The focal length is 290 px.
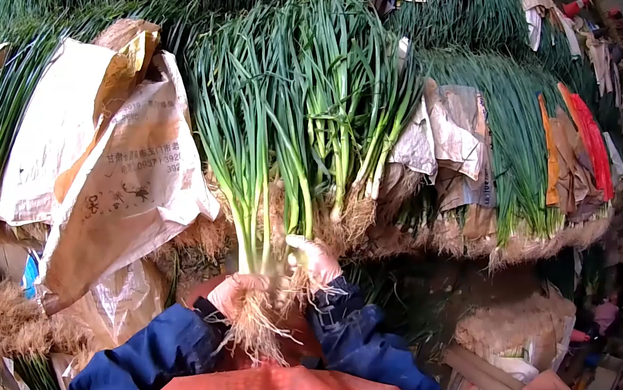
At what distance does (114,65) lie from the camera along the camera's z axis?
513 mm

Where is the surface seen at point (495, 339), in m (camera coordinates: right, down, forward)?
(0.987, 0.739, 1.119)

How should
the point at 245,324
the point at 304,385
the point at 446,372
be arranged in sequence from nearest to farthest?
the point at 304,385
the point at 245,324
the point at 446,372

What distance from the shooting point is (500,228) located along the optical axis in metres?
0.861

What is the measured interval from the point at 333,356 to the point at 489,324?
1479 mm

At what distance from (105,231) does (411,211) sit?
85.0 centimetres

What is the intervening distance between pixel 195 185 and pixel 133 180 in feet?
0.491

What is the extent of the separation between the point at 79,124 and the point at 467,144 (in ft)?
3.432

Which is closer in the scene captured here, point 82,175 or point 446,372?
point 82,175

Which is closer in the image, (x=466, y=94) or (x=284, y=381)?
(x=284, y=381)

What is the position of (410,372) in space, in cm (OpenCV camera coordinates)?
(12.3, 20.8, 27.5)

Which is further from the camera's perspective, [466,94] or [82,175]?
[466,94]

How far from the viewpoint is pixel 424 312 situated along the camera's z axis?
1356mm

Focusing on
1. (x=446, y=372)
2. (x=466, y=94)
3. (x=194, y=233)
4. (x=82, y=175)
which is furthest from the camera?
(x=446, y=372)

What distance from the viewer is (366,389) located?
23.9cm

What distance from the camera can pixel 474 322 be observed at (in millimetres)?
1369

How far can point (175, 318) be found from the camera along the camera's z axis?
310 mm

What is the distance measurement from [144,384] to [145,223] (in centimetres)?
41.4

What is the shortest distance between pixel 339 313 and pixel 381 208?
1.238ft

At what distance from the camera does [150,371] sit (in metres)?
0.238

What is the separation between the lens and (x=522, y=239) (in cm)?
83.5

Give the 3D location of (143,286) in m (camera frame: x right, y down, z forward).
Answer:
(-0.720, 0.399, 1.023)

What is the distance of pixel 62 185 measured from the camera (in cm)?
41.5
